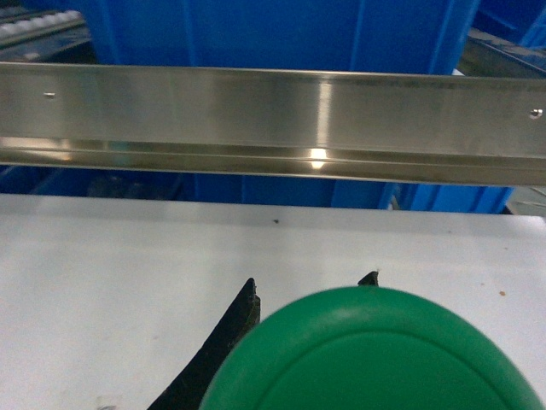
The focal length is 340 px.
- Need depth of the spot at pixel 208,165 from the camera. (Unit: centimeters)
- 32.4 centimeters.
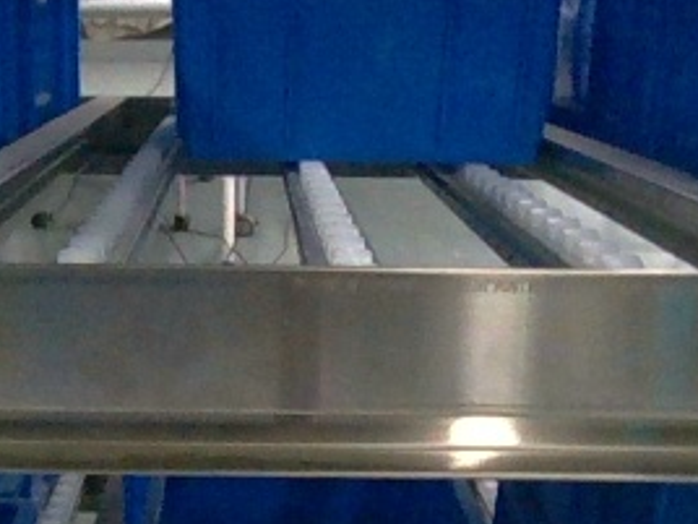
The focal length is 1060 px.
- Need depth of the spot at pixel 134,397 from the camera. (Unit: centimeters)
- 45.3 centimeters.
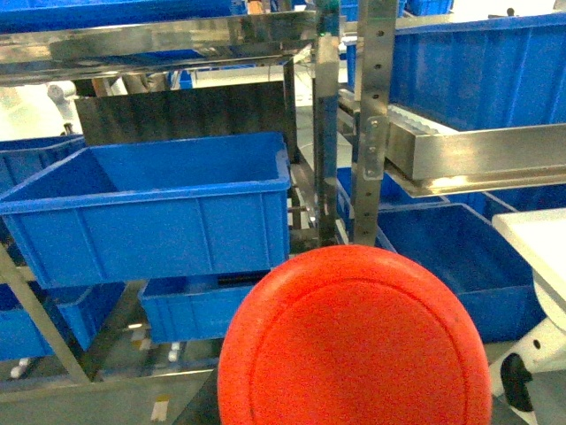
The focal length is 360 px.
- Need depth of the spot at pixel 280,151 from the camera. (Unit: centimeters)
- 69.8 centimeters.
